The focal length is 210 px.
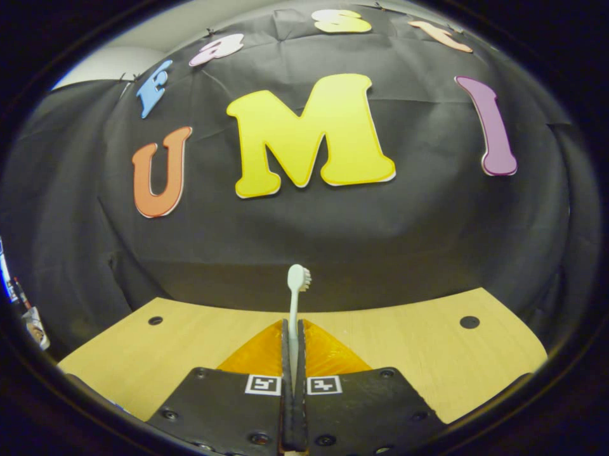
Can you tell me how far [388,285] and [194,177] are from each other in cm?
56.8

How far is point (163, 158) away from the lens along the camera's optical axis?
466 mm

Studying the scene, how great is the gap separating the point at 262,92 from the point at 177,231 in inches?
18.44

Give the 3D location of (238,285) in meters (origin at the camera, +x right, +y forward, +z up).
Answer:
(-0.171, 0.492, -0.169)

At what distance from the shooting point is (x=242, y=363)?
7.8cm

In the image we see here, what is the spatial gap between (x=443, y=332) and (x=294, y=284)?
407 millimetres

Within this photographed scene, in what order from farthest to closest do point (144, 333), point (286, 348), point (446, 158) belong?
1. point (144, 333)
2. point (446, 158)
3. point (286, 348)

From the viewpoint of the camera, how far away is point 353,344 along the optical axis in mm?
355

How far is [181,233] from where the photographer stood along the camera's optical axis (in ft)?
1.575

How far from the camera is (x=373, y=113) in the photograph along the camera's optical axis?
13.47 inches

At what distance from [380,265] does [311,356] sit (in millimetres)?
370

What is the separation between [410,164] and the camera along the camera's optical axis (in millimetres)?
349

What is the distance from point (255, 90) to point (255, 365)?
570mm

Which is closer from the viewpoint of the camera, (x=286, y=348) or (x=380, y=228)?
(x=286, y=348)

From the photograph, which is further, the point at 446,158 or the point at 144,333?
the point at 144,333

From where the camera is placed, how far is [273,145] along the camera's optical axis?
401 millimetres

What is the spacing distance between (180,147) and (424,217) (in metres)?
0.637

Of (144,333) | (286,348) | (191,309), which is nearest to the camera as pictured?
(286,348)

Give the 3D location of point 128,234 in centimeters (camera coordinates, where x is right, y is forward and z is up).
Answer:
(-62.9, 52.9, -1.8)

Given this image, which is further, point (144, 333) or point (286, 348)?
point (144, 333)

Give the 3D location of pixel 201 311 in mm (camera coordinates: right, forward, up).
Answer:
(-312, 516, -286)

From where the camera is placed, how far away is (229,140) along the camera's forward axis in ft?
1.387

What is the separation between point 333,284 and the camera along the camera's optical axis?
17.87 inches
